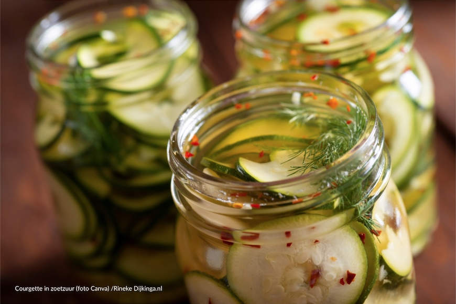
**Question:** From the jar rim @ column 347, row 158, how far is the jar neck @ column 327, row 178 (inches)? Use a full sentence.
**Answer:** A straight line from the jar rim @ column 347, row 158 to the jar neck @ column 327, row 178 would be 0.4 inches long.

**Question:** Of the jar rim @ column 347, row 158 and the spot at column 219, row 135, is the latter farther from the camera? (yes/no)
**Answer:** yes

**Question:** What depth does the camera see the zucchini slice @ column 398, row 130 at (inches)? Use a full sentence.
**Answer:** The distance from the camera to the zucchini slice @ column 398, row 130 is 17.4 inches.

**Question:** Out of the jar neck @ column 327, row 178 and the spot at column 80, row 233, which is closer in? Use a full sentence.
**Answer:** Of the jar neck @ column 327, row 178 and the spot at column 80, row 233, the lower depth value goes to the jar neck @ column 327, row 178.

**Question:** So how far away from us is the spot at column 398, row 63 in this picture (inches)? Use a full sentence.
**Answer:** The spot at column 398, row 63 appears at a camera distance of 17.7 inches.

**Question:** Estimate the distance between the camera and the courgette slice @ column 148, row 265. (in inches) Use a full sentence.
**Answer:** The camera is separated from the courgette slice @ column 148, row 265 by 18.7 inches.

